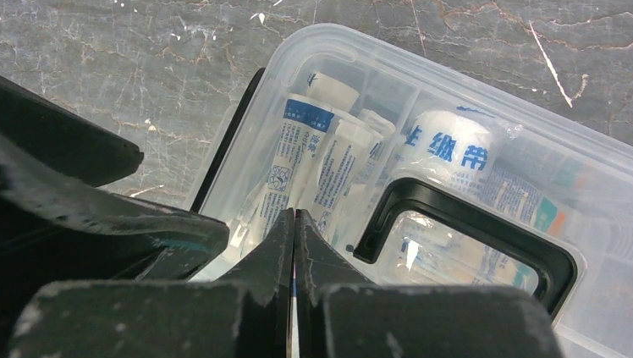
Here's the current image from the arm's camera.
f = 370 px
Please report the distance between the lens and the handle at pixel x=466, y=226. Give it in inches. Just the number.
6
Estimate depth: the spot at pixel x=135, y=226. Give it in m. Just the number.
0.09
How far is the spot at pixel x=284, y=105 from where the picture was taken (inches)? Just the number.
6
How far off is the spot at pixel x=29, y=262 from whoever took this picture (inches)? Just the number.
3
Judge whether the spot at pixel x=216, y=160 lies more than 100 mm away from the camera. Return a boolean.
true
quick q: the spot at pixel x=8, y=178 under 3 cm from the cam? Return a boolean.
false
